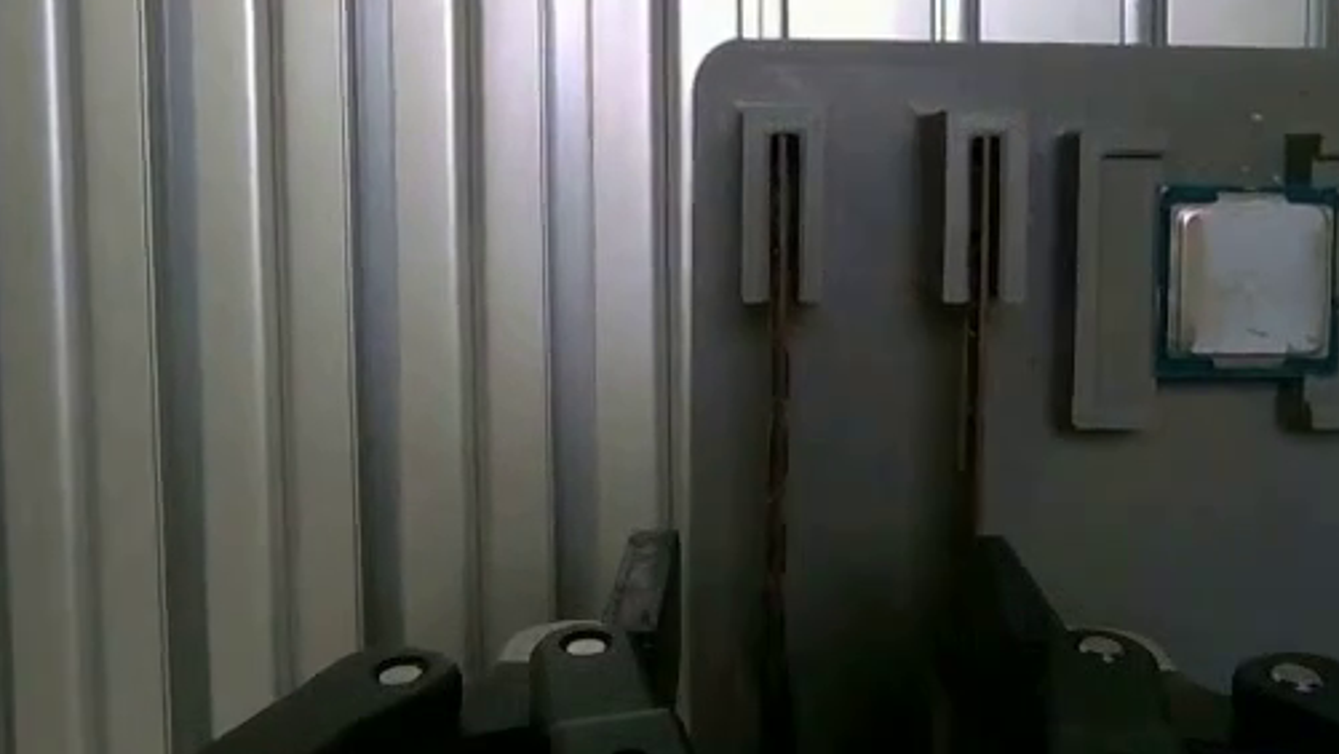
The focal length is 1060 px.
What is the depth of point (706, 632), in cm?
20.9
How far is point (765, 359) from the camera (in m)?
0.207
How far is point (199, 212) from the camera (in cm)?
21.3
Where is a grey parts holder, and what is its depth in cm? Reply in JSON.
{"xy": [1233, 520], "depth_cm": 21.3}
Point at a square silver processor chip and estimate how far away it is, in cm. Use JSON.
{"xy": [1252, 258], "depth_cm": 19.9}
